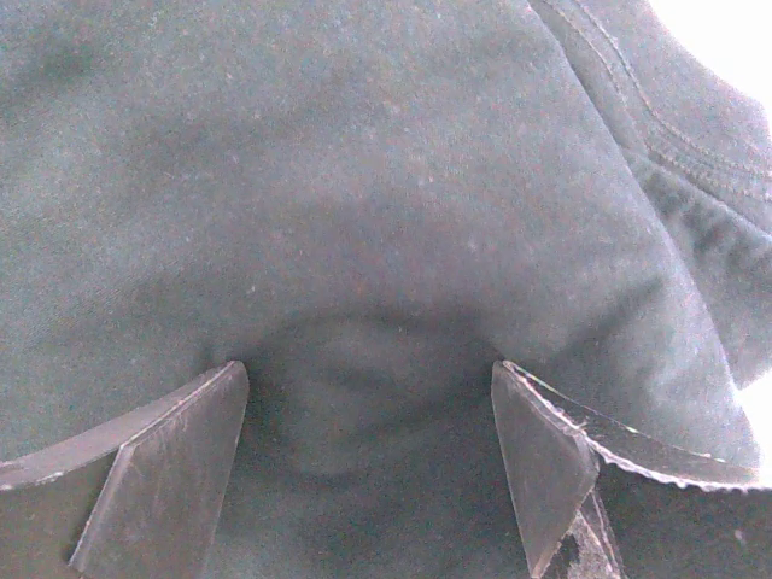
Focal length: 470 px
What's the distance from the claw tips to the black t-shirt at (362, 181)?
roughly 58 millimeters

